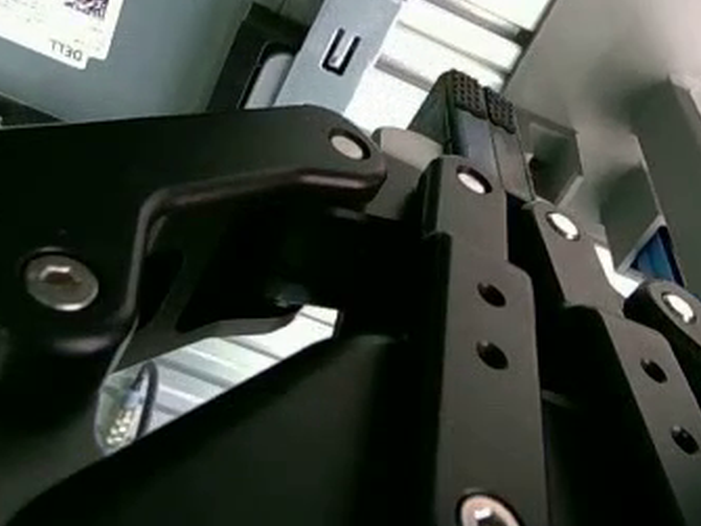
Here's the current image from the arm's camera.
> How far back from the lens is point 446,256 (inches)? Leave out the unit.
3.8
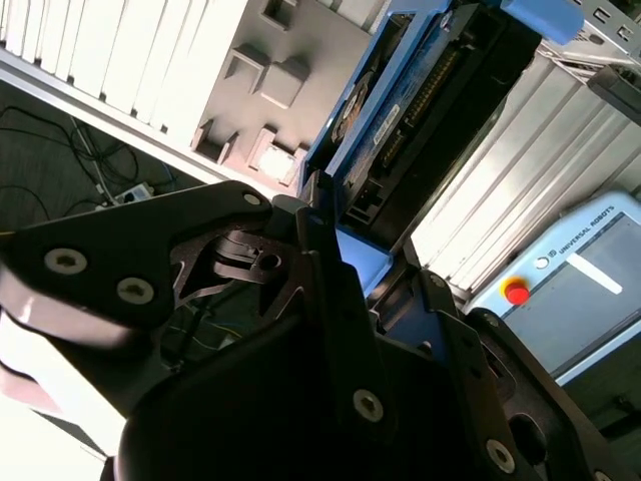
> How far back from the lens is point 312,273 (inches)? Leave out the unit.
3.7
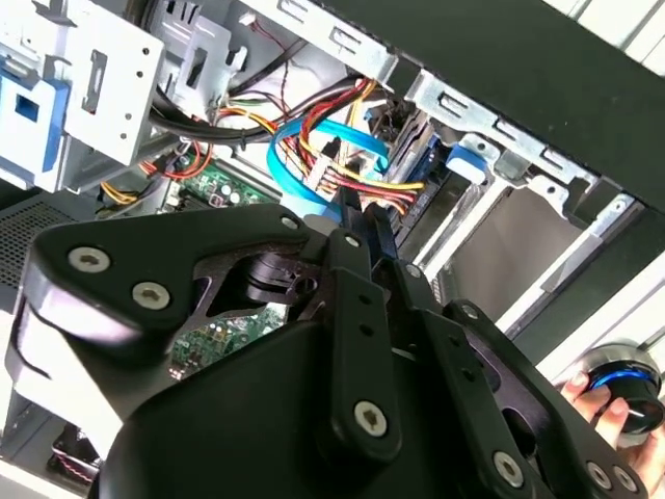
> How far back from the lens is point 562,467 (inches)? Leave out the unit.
3.2
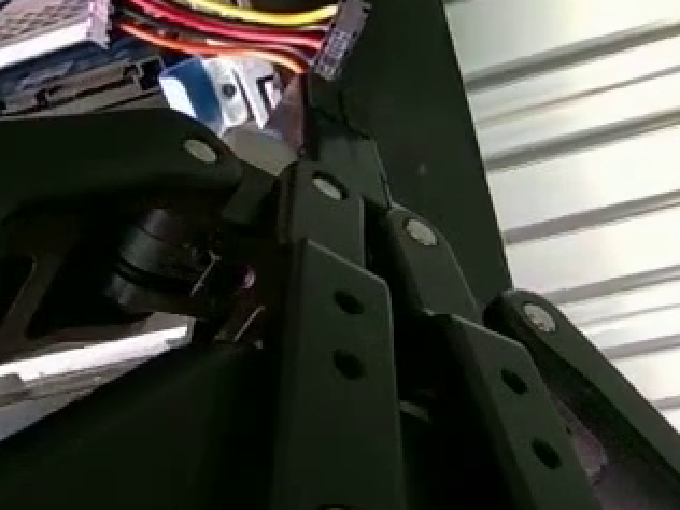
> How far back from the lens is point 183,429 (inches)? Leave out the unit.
3.1
